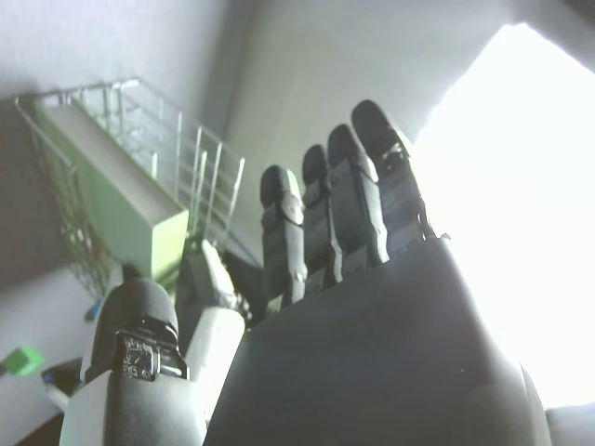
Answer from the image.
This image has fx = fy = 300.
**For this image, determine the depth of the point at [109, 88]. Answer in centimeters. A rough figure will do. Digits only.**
28

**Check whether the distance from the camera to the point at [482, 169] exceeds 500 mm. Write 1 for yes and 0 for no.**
0

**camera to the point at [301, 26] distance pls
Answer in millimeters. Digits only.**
377

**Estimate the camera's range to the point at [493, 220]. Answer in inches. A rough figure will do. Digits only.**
16

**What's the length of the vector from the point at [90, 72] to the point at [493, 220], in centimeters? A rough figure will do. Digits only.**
48

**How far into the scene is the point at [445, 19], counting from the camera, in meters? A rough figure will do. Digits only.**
0.33

